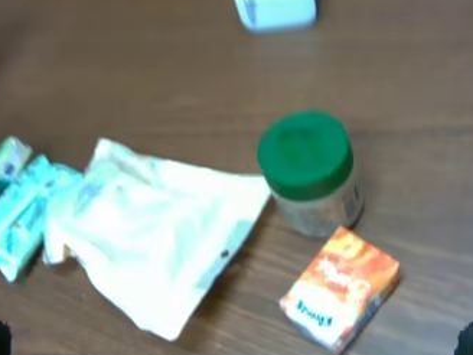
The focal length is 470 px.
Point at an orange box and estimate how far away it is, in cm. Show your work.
Location: (342, 289)
Edges: (306, 334), (374, 246)
Size in the image = √((374 − 306)² + (334 − 246)²) = 111 px
Physical size ≈ 7.7 cm
Distance from the camera = focal length × physical size ÷ size in the image = 470 × 7.7 ÷ 111 = 32.6 cm
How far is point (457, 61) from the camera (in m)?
0.428
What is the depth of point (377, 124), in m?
0.420
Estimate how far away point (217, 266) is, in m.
0.362
